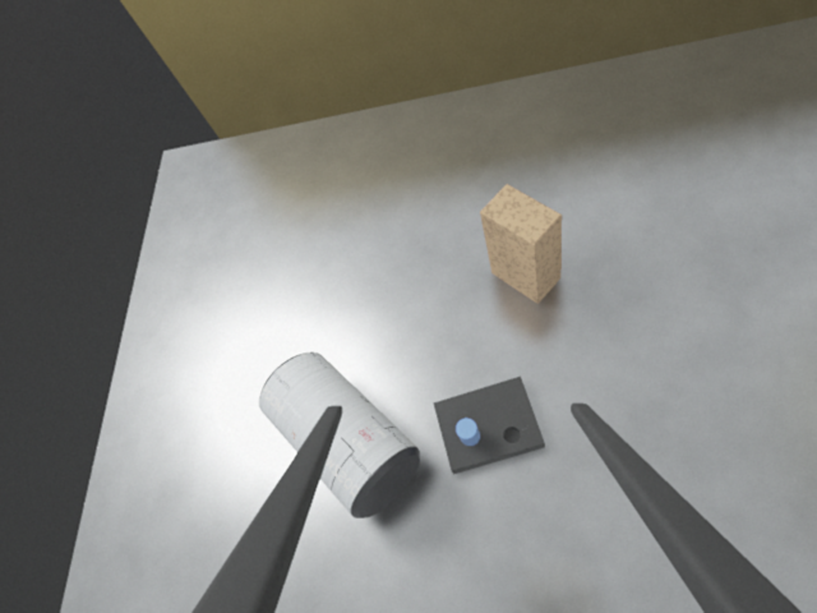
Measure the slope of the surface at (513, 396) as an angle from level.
0 deg
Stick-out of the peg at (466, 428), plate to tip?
2.1 centimeters
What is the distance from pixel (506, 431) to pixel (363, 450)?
11.4 centimeters
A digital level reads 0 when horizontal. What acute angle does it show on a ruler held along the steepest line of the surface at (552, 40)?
90 deg
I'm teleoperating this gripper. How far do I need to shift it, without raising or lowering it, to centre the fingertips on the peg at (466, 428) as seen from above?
6.7 centimeters
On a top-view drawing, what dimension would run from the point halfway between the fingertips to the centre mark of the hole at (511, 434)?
6.0 centimeters
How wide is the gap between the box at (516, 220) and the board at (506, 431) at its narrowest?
7.0 centimeters
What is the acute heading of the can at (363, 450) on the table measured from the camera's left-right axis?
45 deg
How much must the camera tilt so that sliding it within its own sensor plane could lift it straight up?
60 deg
